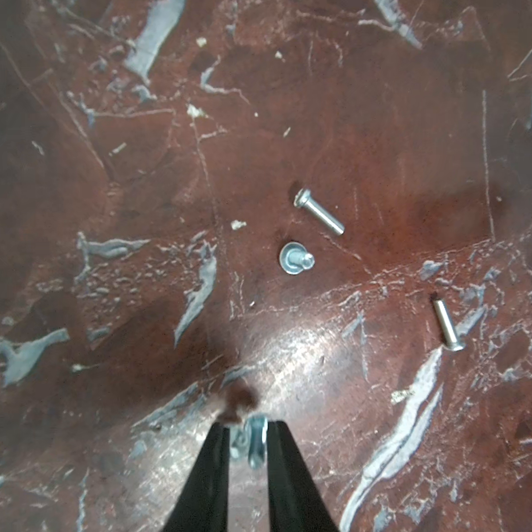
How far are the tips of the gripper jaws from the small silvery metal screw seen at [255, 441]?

31 millimetres

